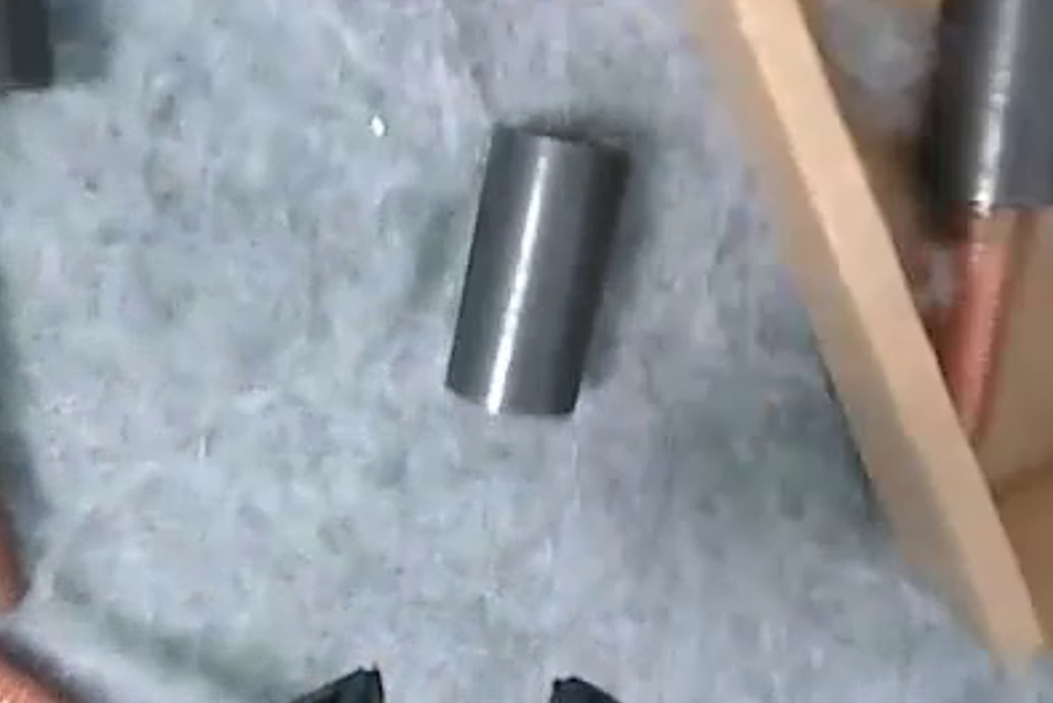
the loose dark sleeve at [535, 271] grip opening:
18 mm
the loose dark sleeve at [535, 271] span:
36 mm
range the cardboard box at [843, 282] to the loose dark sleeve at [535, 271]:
40 mm
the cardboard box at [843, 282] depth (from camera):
130 mm
